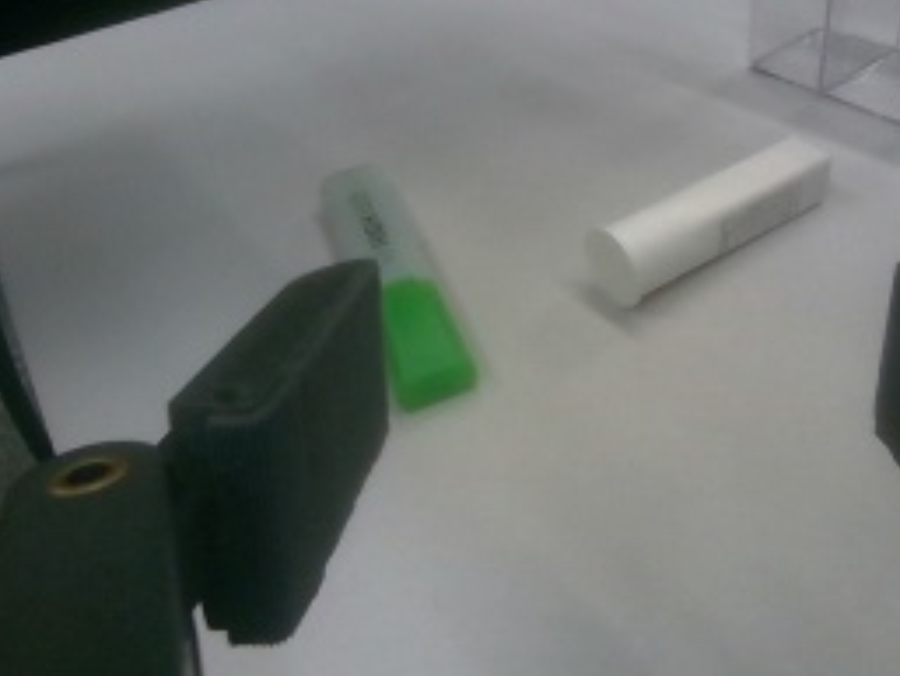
[request] Viewing this image upside down (turned, not mirrored), which side of the highlighter at <369, 225> is the white tube at <737, 204> on, left or right?
a: left
b: right
[reply] a
[request] For someone opposite the camera, to bring the highlighter at <369, 225> closer to the white tube at <737, 204>, should I say move it to your left or right?
a: right
b: left
[reply] b
